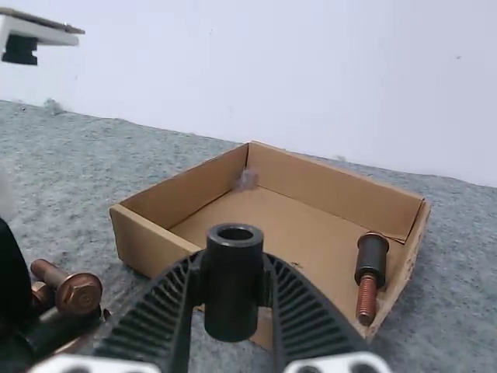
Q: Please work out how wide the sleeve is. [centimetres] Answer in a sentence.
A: It's about 1.9 centimetres across.
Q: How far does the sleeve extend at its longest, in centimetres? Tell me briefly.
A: About 3.9 centimetres.
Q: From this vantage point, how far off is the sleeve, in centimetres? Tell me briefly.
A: Estimated at 11.2 centimetres.
